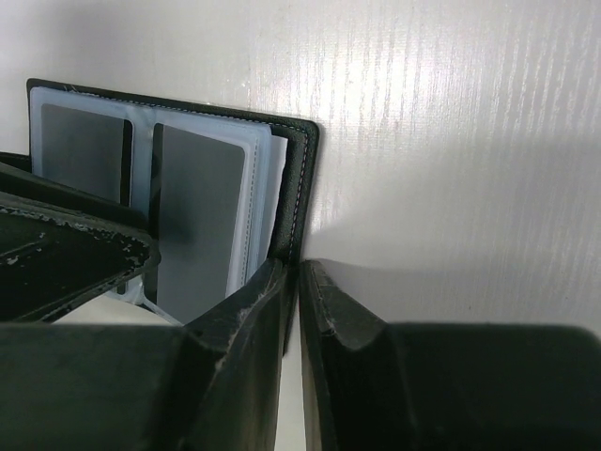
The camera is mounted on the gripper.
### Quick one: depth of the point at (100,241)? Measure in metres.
Roughly 0.13 m

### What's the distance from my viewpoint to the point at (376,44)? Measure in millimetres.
Roughly 126 mm

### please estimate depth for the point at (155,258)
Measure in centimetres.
Roughly 15 cm

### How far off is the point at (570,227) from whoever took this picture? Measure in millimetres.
Roughly 115 mm

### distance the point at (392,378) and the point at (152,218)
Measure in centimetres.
Roughly 15 cm

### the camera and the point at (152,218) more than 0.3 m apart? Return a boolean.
False

